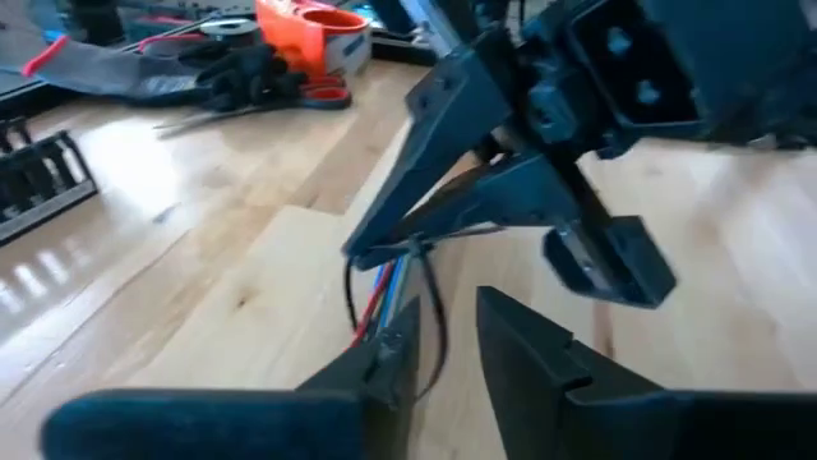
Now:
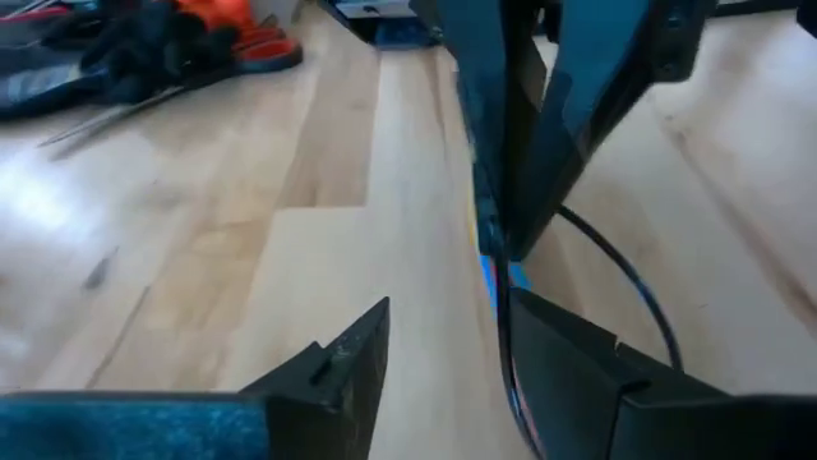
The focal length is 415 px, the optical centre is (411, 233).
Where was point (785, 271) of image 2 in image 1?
[609, 330]
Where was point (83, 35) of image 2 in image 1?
[206, 58]
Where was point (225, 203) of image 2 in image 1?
[254, 192]
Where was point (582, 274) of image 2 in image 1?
[463, 294]
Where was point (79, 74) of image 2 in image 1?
[194, 85]
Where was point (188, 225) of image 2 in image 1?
[226, 200]
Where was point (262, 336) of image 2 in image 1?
[243, 275]
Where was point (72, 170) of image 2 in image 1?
[169, 148]
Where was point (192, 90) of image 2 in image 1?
[264, 110]
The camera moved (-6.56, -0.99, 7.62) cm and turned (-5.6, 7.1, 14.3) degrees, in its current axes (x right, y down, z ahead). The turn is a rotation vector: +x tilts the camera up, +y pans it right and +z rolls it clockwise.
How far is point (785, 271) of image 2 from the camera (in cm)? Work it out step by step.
Same point in image 1: (609, 330)
Lens distortion: small
Without the rotation = (609, 330) rotated by (5.6, -7.1, -14.3) degrees = (559, 242)
Parallax in x = 559 - 785 = -226 px
Pixels from centre = 559 - 411 = 148 px
Depth = (focal length · move right - pixels from centre · move ahead) / parallax = (415 · (-6.56) - 148 · 7.62) / (-226) = (-2722.4 - 1127.76) / (-226) = -3850.16 / (-226) = 17.0 cm
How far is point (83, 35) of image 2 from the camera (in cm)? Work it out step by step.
Same point in image 1: (206, 58)
Lens distortion: small
Without the rotation = (206, 58) rotated by (5.6, -7.1, -14.3) degrees = (78, 63)
Parallax in y = 63 - 35 = 28 px
Pixels from centre = 63 - 233 = -170 px
Depth = (focal length · move down - pixels from centre · move ahead) / parallax = (415 · (-0.99) - (-170) · 7.62) / 28 = (-410.85 - (-1295.4)) / 28 = 884.55 / 28 = 31.6 cm
